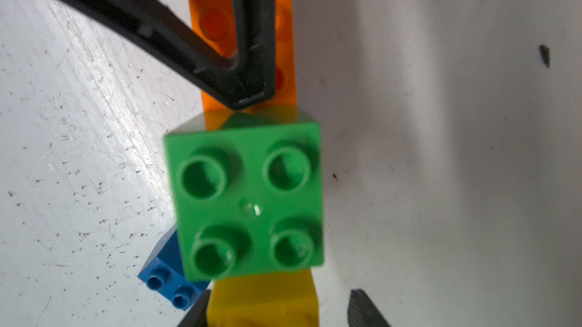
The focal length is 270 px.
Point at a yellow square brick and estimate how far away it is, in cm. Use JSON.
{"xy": [262, 308], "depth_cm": 7.5}
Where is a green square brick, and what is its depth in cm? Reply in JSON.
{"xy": [244, 170], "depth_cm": 6.6}
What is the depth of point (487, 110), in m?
0.158
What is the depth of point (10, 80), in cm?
13.6
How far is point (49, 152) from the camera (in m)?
0.147
